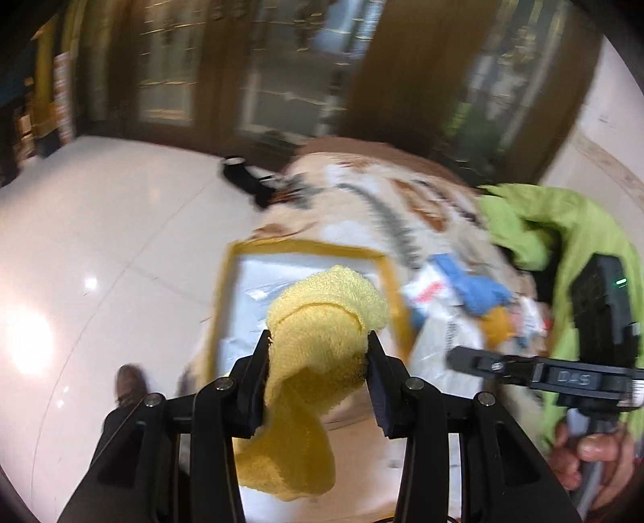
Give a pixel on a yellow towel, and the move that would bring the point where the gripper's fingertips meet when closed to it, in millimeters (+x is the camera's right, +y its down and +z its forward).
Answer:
(318, 322), offset (0, -16, -38)

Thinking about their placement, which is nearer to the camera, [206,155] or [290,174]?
[290,174]

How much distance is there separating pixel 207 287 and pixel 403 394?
0.737m

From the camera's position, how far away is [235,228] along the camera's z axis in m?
0.884

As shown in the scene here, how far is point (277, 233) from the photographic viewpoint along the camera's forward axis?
1.099ft

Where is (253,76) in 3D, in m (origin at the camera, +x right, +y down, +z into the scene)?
(-0.299, -0.894, 0.840)

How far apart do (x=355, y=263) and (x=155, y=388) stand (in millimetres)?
591

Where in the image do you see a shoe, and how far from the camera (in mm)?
(129, 382), 421 mm

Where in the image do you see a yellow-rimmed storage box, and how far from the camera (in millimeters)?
[306,247], 273 millimeters

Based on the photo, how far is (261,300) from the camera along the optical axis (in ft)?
0.794

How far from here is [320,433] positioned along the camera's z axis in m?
0.090

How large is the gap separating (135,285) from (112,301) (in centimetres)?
9.8

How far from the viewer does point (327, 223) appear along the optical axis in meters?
0.363

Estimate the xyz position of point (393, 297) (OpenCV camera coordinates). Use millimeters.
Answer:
(81, 27, 262)

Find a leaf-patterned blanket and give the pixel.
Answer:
(362, 193)

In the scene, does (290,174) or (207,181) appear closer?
(290,174)

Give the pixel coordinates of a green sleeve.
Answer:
(583, 225)

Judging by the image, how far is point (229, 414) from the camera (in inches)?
2.57

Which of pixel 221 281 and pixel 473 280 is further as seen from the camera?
pixel 473 280

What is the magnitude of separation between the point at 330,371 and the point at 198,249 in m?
0.820

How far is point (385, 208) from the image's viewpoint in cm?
42.5

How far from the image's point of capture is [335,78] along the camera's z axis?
79.9 centimetres
